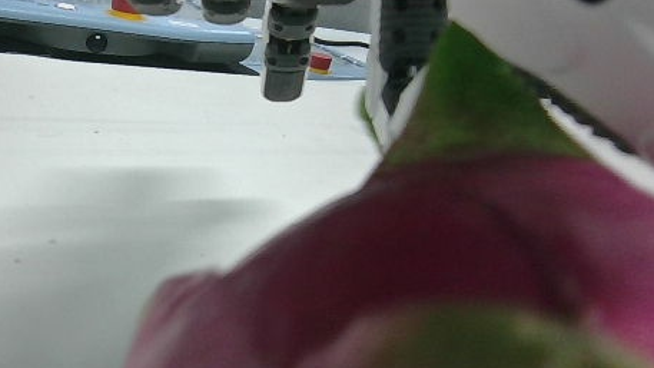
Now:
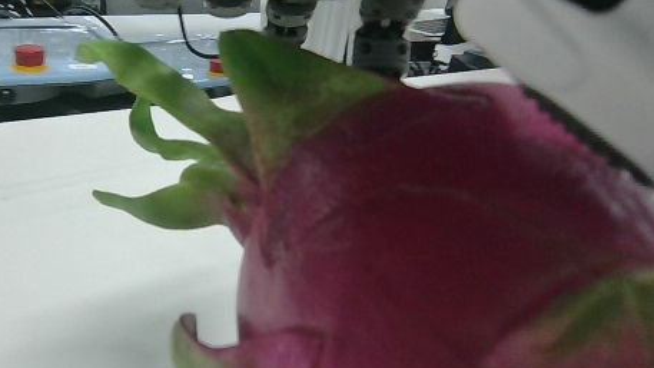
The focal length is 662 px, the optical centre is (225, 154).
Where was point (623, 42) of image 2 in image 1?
moved
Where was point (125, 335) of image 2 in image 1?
hidden
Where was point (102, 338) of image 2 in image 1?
hidden
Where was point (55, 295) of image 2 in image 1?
hidden
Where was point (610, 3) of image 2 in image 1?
on the gripper
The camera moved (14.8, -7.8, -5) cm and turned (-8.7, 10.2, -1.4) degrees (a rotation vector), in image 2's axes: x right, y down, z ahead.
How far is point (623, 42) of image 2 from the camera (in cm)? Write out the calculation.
Match in image 1: it moved, so can't triangulate
Estimated depth ≈ 7.5 cm
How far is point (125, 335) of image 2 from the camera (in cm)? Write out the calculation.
Match in image 1: hidden, so can't triangulate
Estimated depth ≈ 36.0 cm
